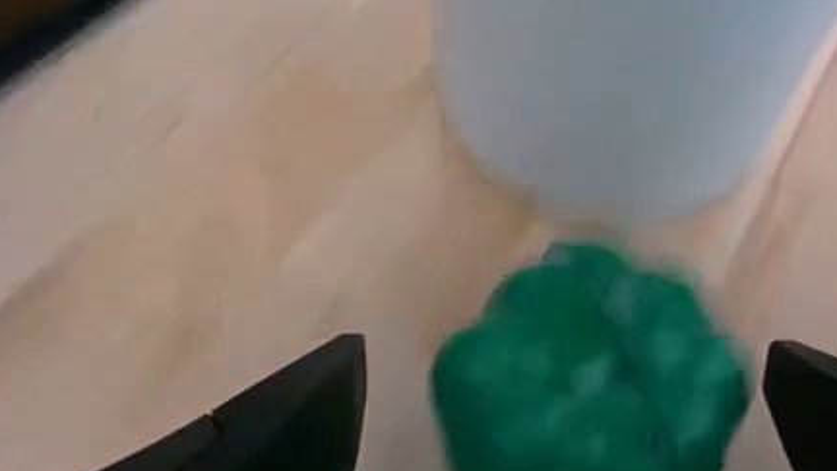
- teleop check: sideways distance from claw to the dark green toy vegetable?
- 0.2 centimeters right
